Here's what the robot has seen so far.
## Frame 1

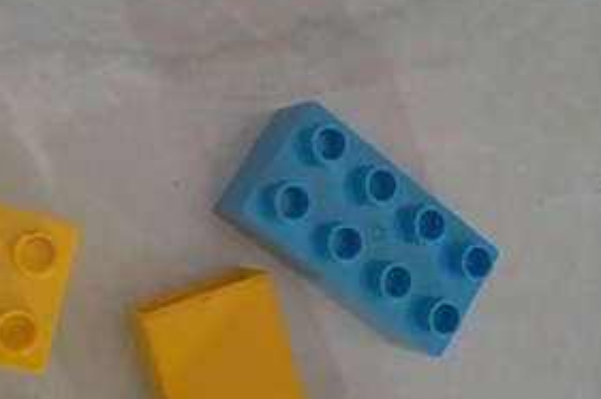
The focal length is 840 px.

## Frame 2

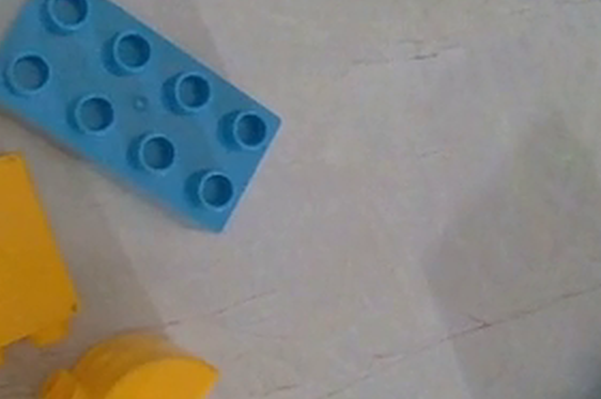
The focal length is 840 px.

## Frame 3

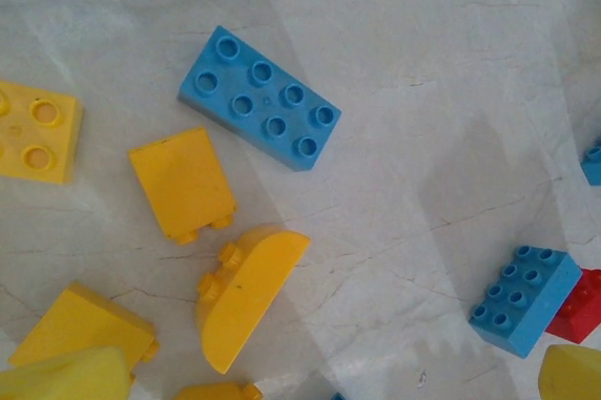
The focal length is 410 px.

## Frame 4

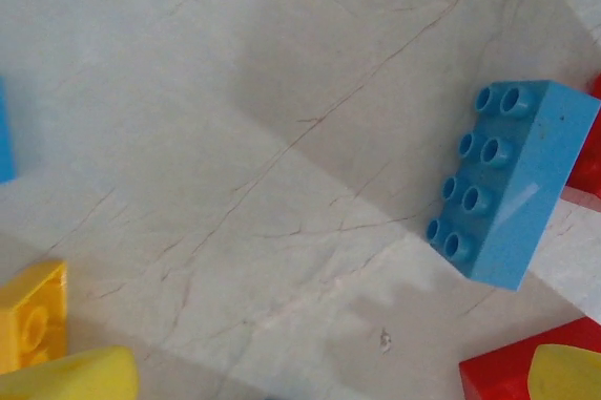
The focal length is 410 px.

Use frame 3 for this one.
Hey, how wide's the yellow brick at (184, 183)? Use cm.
Roughly 3.1 cm
